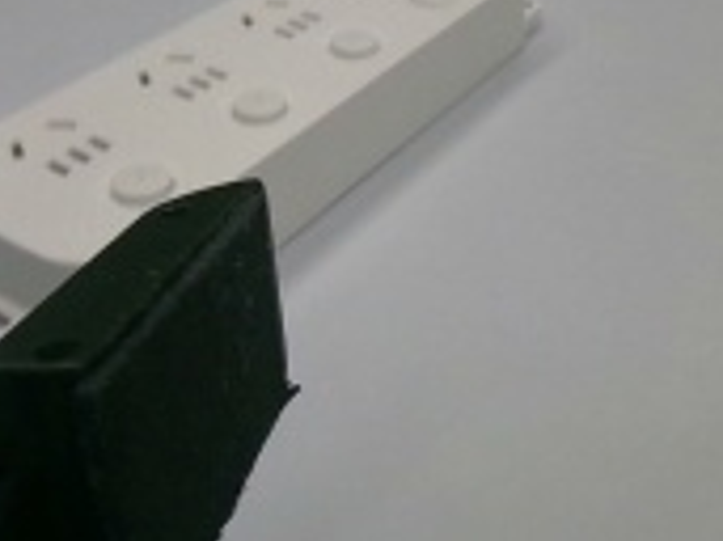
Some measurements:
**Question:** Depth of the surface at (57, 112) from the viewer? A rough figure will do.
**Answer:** Its depth is about 27 cm.

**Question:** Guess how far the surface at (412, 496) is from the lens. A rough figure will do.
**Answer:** Somewhere near 21 cm.

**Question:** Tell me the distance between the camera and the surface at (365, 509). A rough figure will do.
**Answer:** 21 cm, roughly.

